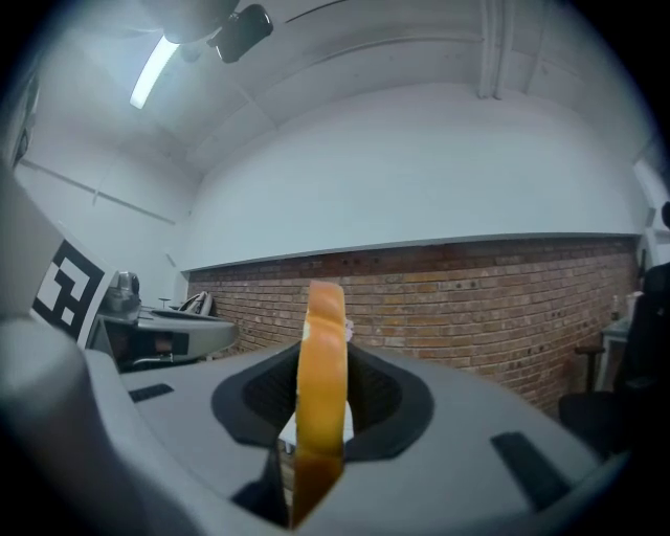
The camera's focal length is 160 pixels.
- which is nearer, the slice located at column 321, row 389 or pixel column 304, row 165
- the slice located at column 321, row 389
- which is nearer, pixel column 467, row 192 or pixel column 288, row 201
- pixel column 467, row 192
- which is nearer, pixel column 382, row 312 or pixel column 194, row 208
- pixel column 382, row 312
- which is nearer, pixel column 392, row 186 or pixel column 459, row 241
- pixel column 459, row 241
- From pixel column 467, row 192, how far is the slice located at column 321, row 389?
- 40.2 inches
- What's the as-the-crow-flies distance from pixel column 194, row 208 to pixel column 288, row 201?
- 76.1 inches
